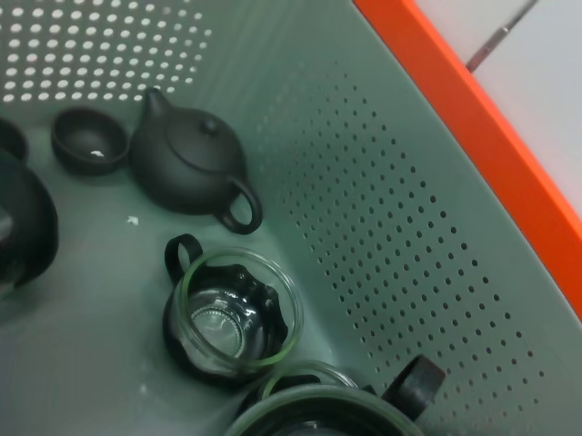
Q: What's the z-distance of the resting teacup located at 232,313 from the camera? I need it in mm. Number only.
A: 347
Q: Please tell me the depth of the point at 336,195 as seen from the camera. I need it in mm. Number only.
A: 346
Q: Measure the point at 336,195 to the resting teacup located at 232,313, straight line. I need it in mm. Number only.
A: 100
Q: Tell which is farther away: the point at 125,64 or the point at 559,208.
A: point at 125,64
